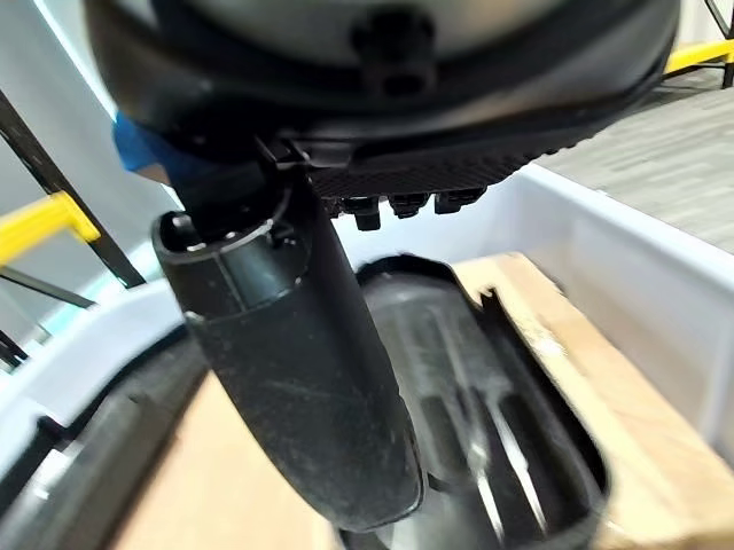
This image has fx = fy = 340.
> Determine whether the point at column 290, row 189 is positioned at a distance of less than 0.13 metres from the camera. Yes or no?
Yes
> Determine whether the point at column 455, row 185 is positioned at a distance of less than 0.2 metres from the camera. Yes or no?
Yes
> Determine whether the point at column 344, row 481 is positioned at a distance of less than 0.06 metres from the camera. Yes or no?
No
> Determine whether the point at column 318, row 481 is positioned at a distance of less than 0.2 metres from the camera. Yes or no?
Yes
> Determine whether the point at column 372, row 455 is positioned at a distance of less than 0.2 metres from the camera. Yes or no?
Yes
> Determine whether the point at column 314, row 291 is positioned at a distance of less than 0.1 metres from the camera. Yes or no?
Yes
